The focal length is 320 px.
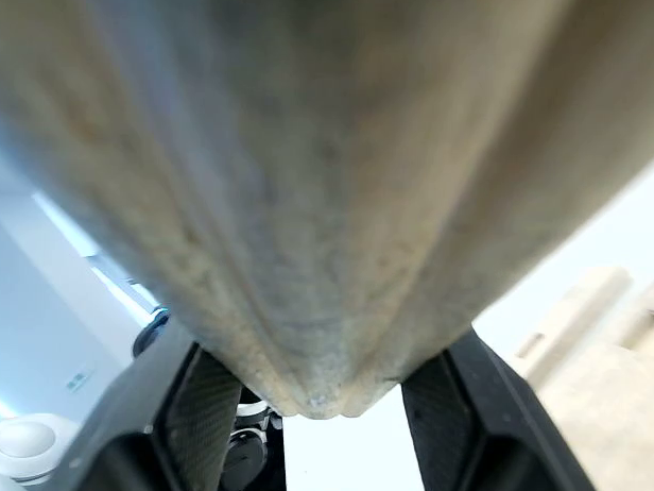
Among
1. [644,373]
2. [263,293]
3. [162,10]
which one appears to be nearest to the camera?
[162,10]

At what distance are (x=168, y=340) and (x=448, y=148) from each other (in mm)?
62

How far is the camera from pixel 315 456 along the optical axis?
0.428 metres

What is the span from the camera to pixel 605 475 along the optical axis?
17.5 cm

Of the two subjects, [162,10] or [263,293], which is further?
[263,293]

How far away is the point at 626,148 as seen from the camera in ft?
0.120

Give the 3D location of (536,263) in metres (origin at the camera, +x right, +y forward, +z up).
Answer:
(0.031, 0.049, -0.003)

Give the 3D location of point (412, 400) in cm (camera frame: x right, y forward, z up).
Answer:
(2.0, 7.5, -3.7)

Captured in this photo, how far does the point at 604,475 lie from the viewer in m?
0.175

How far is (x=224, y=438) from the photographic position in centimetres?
7.4

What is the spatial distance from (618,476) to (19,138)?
0.908 ft

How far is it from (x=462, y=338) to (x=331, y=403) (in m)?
0.040

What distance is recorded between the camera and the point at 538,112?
0.034 metres

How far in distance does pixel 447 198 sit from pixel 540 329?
1.077ft

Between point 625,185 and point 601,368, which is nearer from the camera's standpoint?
point 625,185

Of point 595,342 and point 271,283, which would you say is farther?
point 595,342

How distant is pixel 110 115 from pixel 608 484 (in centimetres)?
27.1

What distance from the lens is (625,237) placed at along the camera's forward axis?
336 mm

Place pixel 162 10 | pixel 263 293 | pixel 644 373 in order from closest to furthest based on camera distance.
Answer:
pixel 162 10, pixel 263 293, pixel 644 373

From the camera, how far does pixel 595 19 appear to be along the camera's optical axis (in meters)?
0.030

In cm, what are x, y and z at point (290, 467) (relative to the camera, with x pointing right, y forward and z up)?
(-5.4, 45.6, -32.8)

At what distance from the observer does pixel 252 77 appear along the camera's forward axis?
3.1cm

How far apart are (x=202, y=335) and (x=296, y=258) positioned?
0.094ft
